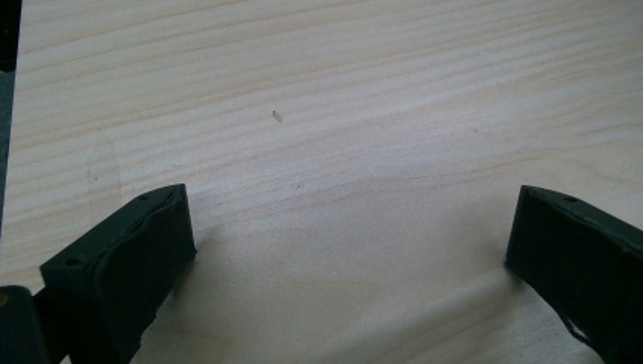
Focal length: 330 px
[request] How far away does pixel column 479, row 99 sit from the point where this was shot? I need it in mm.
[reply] It's roughly 121 mm from the lens.
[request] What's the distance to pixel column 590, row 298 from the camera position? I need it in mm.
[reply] The depth is 63 mm.
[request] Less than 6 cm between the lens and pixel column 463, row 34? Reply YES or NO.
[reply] NO
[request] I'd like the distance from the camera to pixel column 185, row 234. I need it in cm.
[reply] Looks like 8.2 cm.
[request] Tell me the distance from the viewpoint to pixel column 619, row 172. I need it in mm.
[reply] The camera is 107 mm from pixel column 619, row 172.
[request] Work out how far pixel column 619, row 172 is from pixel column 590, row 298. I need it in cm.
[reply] It comes to 6.9 cm.
